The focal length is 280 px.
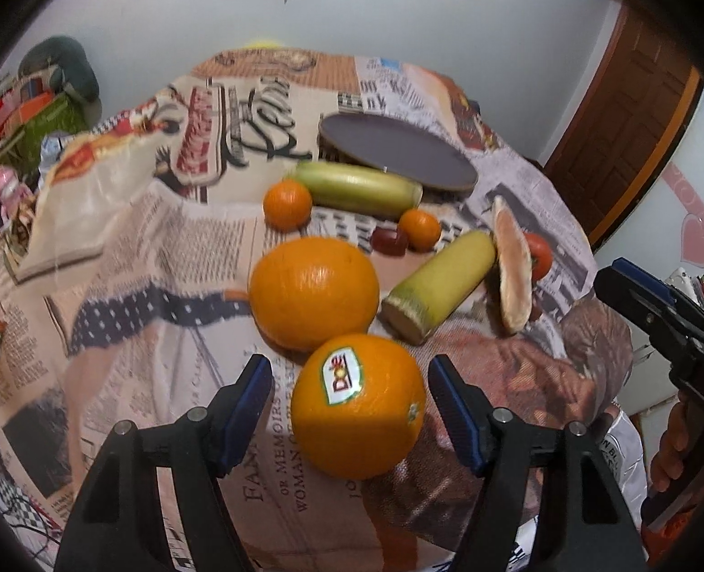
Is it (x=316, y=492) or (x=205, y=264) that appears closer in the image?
(x=316, y=492)

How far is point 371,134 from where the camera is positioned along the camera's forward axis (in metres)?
0.313

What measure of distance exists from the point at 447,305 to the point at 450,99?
50.1 cm

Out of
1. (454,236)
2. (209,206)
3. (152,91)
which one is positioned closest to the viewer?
(209,206)

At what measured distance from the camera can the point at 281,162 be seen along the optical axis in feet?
0.826

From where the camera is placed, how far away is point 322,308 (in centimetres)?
11.7

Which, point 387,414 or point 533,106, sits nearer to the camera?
point 387,414

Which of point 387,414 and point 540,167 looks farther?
point 540,167

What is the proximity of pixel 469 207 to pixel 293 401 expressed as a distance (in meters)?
0.262

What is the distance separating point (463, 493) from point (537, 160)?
2.537m

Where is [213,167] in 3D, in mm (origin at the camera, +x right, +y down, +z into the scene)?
(-138, -118, 235)

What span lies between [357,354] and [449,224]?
19.1 cm

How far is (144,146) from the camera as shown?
0.693 feet

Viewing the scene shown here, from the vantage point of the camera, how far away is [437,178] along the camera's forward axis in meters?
0.279

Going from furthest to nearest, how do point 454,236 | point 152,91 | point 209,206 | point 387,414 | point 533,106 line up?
point 533,106, point 152,91, point 454,236, point 209,206, point 387,414

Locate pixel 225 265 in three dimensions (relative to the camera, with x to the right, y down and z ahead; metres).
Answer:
(-0.085, -0.014, 0.173)

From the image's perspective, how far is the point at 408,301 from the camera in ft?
0.488

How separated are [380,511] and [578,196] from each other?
2307 millimetres

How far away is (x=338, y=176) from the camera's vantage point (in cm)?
21.2

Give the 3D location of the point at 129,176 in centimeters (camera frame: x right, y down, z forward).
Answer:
(-22.4, -11.1, 19.8)

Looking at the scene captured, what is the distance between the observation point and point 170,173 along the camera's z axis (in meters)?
0.198

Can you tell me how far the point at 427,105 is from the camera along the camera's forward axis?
415 millimetres

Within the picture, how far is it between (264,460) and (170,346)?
7.8 cm
